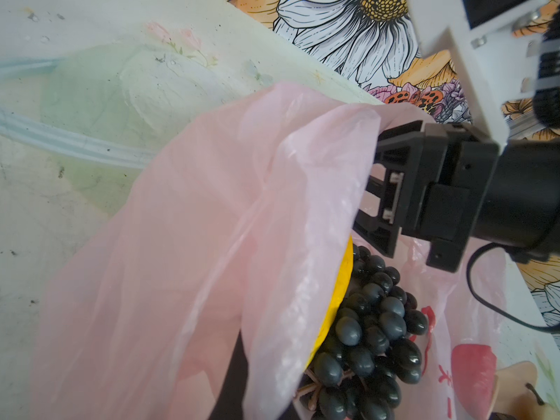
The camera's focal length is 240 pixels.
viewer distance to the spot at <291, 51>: 0.40 m
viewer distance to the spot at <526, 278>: 0.67 m
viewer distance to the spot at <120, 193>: 0.16 m
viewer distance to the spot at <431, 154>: 0.13 m
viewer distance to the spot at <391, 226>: 0.14 m
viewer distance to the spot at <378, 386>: 0.18 m
